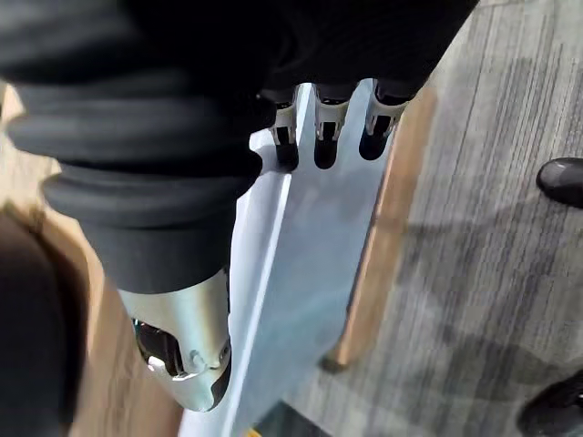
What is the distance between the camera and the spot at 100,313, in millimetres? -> 105 mm.
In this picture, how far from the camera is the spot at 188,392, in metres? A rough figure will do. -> 0.08 m.
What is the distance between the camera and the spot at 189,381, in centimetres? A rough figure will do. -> 8 cm.
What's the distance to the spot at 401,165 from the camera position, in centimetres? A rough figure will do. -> 47 cm.
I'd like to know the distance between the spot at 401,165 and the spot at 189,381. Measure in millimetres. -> 477 mm.
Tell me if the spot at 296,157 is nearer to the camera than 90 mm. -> No.
